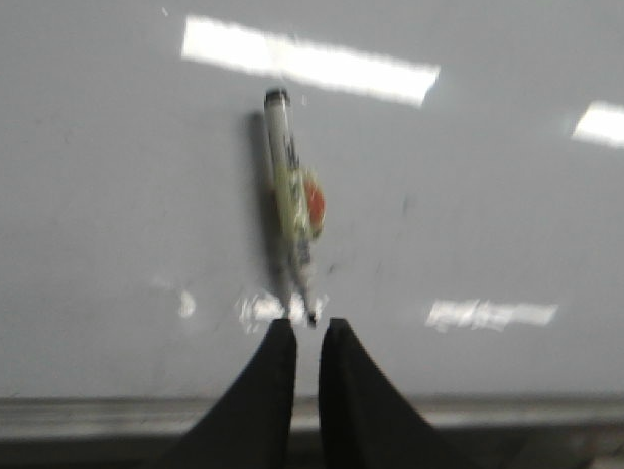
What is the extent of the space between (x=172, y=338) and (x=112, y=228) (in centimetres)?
6.4

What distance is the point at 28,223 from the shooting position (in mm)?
241

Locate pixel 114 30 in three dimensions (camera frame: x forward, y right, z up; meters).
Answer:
(0.263, -0.105, 0.109)

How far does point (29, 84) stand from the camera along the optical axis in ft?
0.806

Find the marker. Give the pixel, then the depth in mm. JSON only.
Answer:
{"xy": [290, 207], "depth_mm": 271}

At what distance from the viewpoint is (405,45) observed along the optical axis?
13.07 inches

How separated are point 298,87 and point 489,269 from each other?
17.6 centimetres

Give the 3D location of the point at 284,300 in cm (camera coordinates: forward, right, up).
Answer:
(28.4, -1.5, -3.7)

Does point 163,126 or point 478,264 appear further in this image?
point 478,264

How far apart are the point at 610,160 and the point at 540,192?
0.261ft

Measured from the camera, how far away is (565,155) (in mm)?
376

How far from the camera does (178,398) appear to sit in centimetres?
25.9

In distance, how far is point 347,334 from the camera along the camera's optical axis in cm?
10.5

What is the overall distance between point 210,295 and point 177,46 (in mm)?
139

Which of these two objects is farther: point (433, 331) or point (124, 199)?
point (433, 331)

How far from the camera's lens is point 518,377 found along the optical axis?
33.9 centimetres

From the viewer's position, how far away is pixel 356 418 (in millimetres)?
77

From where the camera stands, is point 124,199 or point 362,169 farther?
point 362,169
